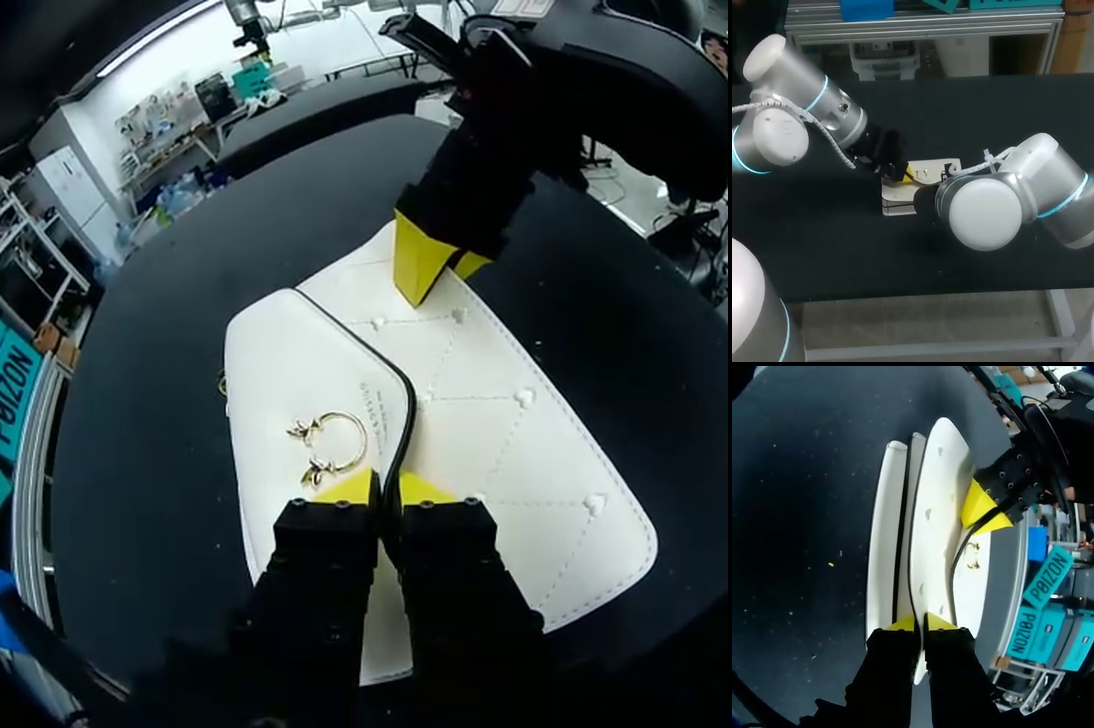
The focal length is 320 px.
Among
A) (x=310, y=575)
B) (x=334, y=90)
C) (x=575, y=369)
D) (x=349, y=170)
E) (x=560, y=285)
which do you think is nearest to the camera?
(x=310, y=575)

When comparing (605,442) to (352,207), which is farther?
(352,207)

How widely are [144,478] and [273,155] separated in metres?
0.94

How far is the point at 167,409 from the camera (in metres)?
0.23

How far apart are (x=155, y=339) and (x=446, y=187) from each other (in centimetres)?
32.6

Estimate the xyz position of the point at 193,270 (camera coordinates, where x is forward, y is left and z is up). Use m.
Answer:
(0.355, 0.218, 0.117)

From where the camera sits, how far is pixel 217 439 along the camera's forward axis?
7.87 inches

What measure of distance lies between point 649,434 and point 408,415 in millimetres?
132

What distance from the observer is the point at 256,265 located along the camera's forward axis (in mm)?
301

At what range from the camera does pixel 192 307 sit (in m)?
0.30

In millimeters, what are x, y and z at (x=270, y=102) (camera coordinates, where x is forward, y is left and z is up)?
(1338, 570, 1499)

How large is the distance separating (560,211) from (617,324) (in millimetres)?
129

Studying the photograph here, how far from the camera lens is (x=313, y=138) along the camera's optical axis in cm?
79.1

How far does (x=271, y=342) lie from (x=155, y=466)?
0.15 m

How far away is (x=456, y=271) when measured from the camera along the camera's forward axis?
156 mm

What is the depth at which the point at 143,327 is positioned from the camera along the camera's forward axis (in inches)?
12.95

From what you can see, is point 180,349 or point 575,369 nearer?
point 575,369

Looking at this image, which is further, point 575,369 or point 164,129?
point 164,129

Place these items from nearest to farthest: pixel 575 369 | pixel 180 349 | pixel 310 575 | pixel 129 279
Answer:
pixel 310 575 < pixel 575 369 < pixel 180 349 < pixel 129 279

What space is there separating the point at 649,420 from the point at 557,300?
96 millimetres

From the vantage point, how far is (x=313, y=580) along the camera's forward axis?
2.60 inches

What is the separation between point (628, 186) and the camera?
134.1 centimetres

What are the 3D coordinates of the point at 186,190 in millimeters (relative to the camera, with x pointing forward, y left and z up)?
(3149, 2276, 2153)
